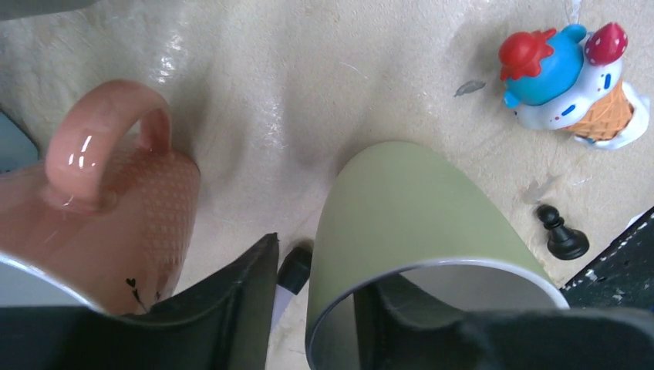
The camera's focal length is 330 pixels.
Q1. Suppose the black pawn stays put and the pale green glazed ceramic mug is blown away from it. Would the pale green glazed ceramic mug drift to the right in the photo?
A1. No.

Q2. Told to pick the object farther left in the photo, which should the robot choose: the black pawn or the pale green glazed ceramic mug?
A2. The pale green glazed ceramic mug.

Q3. If both were the same real size, which would look bigger in the photo: the pale green glazed ceramic mug or the black pawn?
A3. The pale green glazed ceramic mug.

Q4. Subtracting the camera distance of the black pawn from that of the pale green glazed ceramic mug, is the result positive or negative?
A4. Negative.

Q5. Sorting the ice-cream toy and the pale green glazed ceramic mug by pixel row counted from the top, smallest first, which ends up first in the list: the pale green glazed ceramic mug or the ice-cream toy?
A5. The ice-cream toy.

Q6. Sweeping sideways from the photo's centre, which direction gets you to the ice-cream toy before you hit the edge, right or left?
A6. Right.

